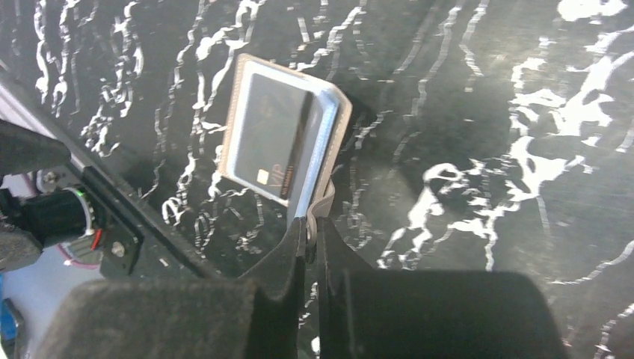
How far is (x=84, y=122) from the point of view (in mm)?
379

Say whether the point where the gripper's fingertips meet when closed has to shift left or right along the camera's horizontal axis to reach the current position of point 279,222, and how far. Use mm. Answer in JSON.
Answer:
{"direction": "left", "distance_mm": 31}

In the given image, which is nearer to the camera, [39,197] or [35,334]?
[39,197]

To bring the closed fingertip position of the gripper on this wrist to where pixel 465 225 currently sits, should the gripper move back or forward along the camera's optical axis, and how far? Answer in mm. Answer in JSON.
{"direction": "forward", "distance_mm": 58}

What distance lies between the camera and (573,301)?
0.188m

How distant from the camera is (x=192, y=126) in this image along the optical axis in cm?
29.8

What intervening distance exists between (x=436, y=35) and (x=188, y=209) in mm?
268

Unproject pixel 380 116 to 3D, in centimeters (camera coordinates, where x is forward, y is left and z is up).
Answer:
(21.7, -4.2, 4.4)

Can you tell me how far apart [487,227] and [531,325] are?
0.629 ft

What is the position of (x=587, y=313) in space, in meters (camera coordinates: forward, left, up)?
(0.186, -0.157, -0.076)

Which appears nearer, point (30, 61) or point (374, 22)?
point (374, 22)

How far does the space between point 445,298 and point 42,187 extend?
1.850ft

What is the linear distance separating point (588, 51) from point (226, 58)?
237mm

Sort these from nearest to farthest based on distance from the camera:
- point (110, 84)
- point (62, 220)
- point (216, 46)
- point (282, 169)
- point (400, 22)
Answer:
point (400, 22)
point (282, 169)
point (216, 46)
point (110, 84)
point (62, 220)

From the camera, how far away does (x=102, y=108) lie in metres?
0.357

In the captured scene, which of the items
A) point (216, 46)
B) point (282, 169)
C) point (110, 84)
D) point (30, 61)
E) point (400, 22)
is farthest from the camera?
point (30, 61)

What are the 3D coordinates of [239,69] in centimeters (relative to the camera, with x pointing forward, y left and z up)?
(23.1, 5.6, 8.1)

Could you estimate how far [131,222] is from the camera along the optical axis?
1.252 ft

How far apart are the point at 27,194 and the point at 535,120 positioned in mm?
593

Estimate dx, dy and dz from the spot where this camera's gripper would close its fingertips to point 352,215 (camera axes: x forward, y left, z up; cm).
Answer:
(9.3, -2.8, -0.6)

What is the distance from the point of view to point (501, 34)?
176 millimetres

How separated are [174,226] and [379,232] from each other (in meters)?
0.225

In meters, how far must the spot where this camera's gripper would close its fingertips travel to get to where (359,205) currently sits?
0.095

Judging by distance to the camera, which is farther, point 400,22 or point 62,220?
point 62,220

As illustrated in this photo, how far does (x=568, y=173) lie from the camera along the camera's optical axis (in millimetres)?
176

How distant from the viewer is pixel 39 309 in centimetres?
57.0

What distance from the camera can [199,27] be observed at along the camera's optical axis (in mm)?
270
